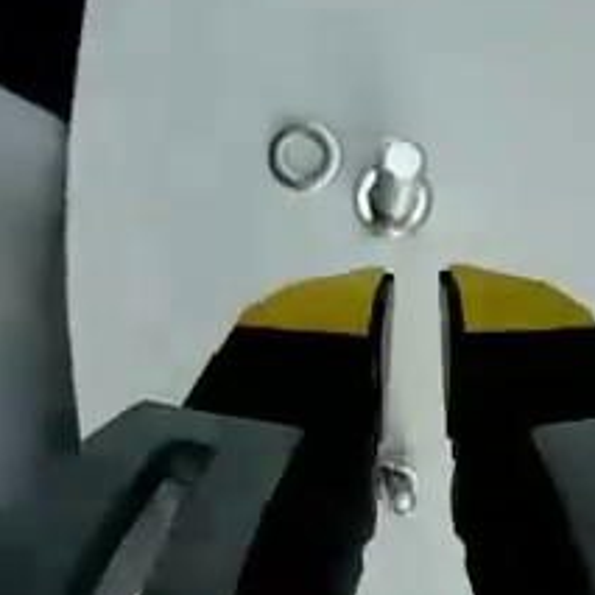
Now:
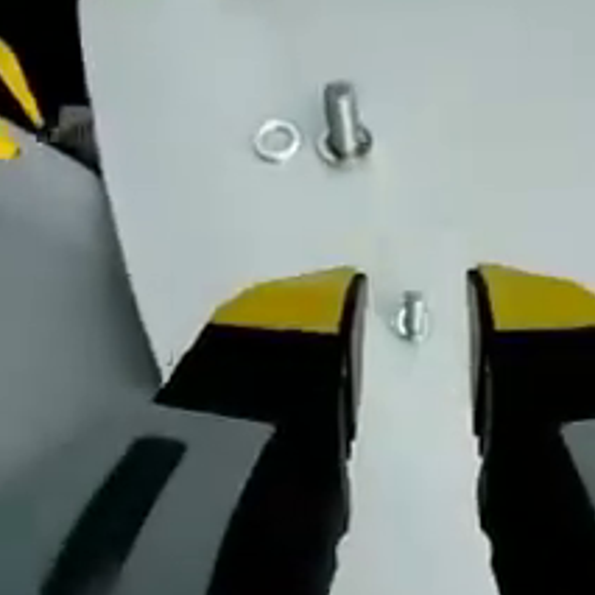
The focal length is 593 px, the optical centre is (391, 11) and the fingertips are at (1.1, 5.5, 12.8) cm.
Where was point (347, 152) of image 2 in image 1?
[393, 219]
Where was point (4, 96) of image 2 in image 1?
out of view
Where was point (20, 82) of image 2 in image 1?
out of view
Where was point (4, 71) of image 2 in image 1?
out of view
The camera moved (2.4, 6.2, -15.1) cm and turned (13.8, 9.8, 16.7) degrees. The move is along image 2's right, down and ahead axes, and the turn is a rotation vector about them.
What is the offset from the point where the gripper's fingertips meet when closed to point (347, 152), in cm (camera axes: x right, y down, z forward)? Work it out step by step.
Same point in image 1: (393, 219)
Lens distortion: small
Corrected for the turn = (393, 219) rotated by (-13.8, -9.8, -16.7) degrees = (376, 402)
Parallax in y = 402 - 152 = 250 px
Pixels from centre = 402 - 11 = 391 px
Depth = (focal length * move down - pixels from centre * move ahead) / parallax = (593 * 6.2 - 391 * (-15.1)) / 250 = (3676.6 - (-5904.1)) / 250 = 9580.7 / 250 = 38.3 cm
Right of the camera: about -2.9 cm
Down from the camera: about 9.3 cm
Offset = (right, down, depth) - fingertips = (-2.9, 9.3, 38.3) - (1.1, 5.5, 12.8) = (-4.0, 3.8, 25.5) cm
Between the fingers? no
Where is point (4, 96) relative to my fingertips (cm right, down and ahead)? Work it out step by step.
Same point in image 1: out of view, so can't triangulate
Depth by eye: about 23.5 cm
Right of the camera: about -18.4 cm
Down from the camera: about 4.0 cm
Offset = (right, down, depth) - fingertips = (-18.4, 4.0, 23.5) - (1.1, 5.5, 12.8) = (-19.5, -1.5, 10.7) cm
Between the fingers? no
